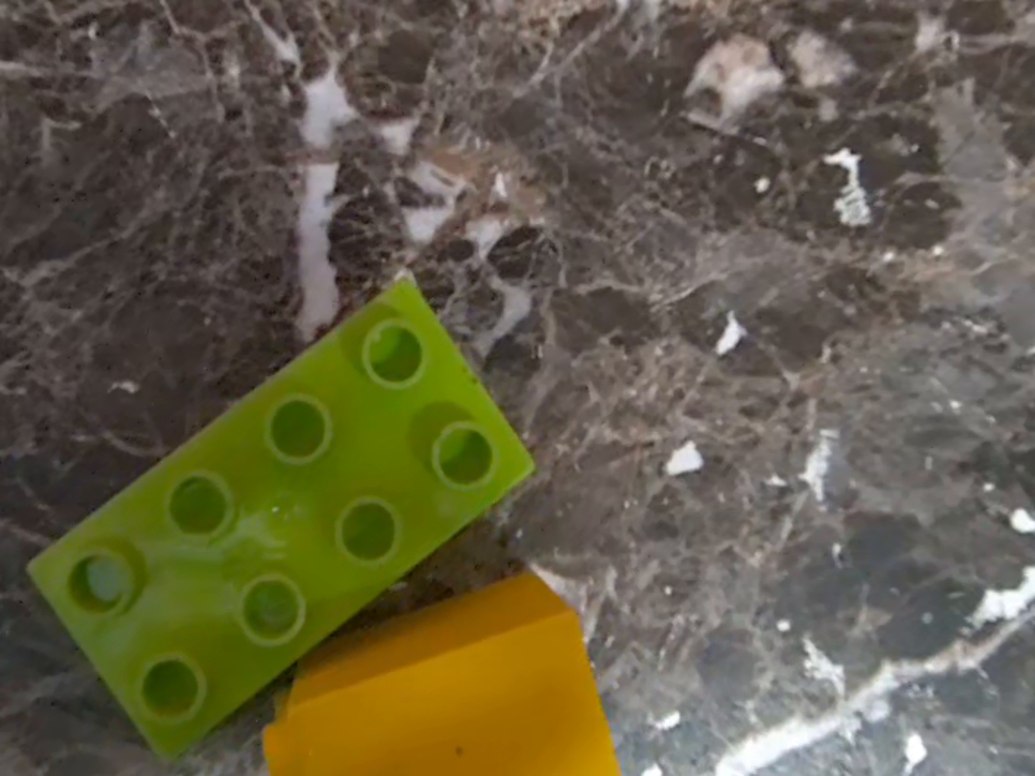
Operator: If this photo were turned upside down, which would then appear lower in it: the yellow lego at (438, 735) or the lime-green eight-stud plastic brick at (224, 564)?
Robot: the lime-green eight-stud plastic brick
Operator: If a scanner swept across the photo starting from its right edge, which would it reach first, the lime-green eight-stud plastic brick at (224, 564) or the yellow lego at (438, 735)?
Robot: the yellow lego
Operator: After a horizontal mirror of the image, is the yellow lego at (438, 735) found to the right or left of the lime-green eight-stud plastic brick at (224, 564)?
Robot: left
